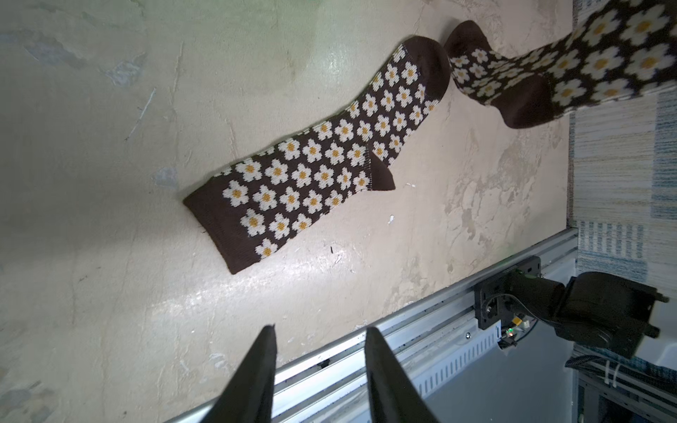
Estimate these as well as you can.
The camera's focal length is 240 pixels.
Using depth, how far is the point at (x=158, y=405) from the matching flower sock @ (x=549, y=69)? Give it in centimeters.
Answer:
About 41.5 cm
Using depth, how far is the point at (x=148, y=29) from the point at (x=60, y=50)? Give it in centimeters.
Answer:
About 5.2 cm
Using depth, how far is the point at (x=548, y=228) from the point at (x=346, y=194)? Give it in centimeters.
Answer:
About 48.7 cm
